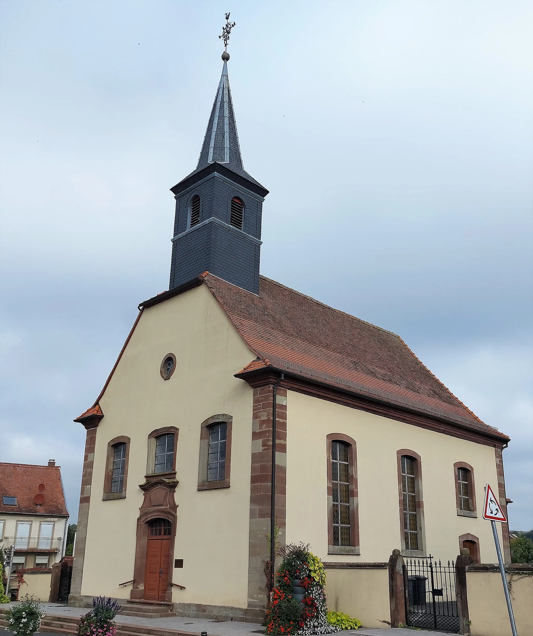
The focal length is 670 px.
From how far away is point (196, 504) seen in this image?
55.3 ft

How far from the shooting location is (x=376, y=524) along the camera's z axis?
1803 cm

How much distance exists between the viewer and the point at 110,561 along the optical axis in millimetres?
18969

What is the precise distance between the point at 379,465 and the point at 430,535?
311 centimetres

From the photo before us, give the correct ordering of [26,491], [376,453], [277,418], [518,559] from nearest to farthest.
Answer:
[277,418] < [376,453] < [518,559] < [26,491]

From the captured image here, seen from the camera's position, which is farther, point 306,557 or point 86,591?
point 86,591

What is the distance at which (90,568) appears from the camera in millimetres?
19609

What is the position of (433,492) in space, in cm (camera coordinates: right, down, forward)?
(514, 535, 2048)

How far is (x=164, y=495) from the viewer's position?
17.8 metres

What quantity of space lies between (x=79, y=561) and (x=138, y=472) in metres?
3.67

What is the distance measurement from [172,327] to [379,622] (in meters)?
10.00

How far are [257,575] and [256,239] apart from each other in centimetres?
1094

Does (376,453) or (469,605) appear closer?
(469,605)

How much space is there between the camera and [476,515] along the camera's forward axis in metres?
22.0

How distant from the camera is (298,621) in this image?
13.5 metres

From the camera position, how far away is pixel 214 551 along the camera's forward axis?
1594 centimetres

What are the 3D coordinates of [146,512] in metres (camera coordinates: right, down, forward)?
(-3.28, 5.29, 18.17)

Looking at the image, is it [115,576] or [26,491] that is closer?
[115,576]

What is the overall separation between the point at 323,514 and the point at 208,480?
2976 mm

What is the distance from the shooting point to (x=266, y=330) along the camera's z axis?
62.0ft

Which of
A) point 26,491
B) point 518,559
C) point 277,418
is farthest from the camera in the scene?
point 26,491

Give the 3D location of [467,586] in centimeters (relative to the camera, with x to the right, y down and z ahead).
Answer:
(391, 522, 1295)

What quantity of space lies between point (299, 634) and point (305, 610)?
0.52m
